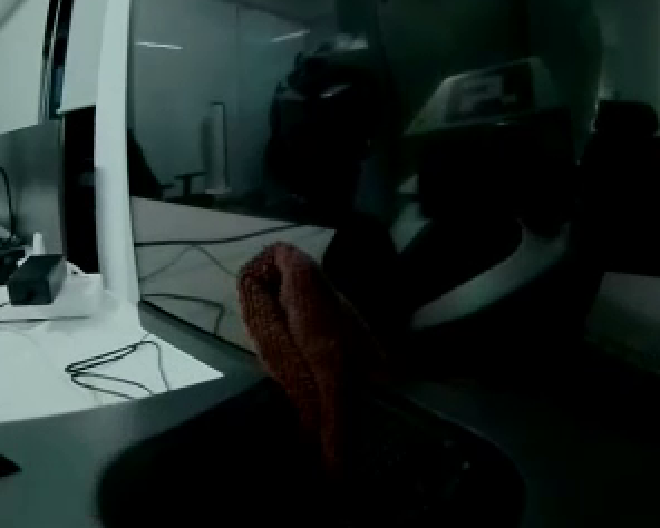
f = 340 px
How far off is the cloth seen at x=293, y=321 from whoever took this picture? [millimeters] ~95 mm
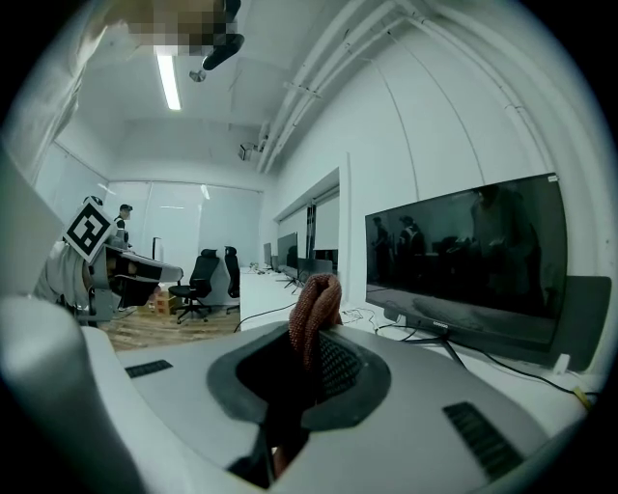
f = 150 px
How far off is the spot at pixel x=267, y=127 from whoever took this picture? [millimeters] ~1949 mm
